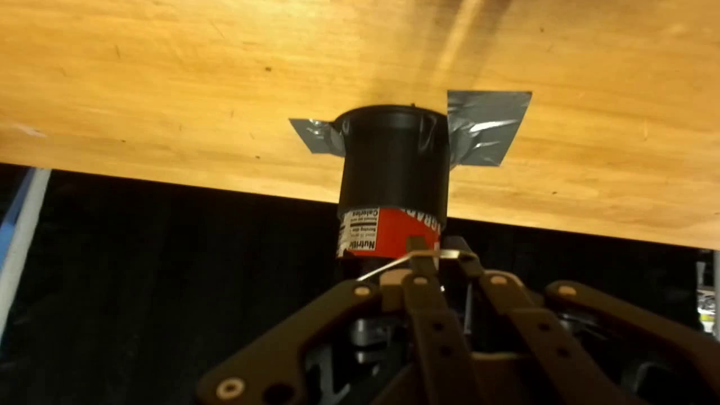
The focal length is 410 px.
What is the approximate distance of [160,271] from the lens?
79.2cm

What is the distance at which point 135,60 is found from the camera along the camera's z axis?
10.16 inches

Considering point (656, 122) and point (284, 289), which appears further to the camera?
point (284, 289)

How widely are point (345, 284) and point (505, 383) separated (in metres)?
0.051

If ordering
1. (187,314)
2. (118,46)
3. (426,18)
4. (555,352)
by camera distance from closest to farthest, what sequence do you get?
(555,352), (426,18), (118,46), (187,314)

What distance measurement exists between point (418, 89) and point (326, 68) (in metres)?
0.057

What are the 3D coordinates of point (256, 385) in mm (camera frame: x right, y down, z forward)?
(-21, 37, 84)

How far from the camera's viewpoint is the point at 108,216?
0.823 metres

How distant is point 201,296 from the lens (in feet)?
2.543

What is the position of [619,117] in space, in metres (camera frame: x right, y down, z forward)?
(0.162, -0.055, 0.259)

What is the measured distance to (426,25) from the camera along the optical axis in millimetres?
195

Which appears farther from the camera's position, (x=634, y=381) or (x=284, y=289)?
(x=284, y=289)

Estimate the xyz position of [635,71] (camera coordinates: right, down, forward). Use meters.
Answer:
(0.141, -0.068, 0.212)

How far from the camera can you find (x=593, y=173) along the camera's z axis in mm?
356

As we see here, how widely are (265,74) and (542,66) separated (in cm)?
16.0

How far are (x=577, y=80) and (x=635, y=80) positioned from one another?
0.028m

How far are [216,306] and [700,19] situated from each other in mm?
771

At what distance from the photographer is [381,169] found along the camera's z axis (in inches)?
11.10

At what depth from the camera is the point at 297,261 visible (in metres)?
0.794

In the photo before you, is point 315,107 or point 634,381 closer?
point 634,381

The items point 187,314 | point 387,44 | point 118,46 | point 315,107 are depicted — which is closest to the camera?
point 387,44

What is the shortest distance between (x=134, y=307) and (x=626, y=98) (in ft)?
2.692

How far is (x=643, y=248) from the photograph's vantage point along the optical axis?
0.804m
